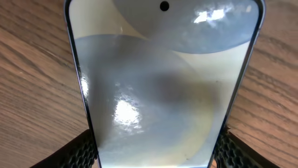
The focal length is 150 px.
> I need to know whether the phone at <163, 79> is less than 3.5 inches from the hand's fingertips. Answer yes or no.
Yes
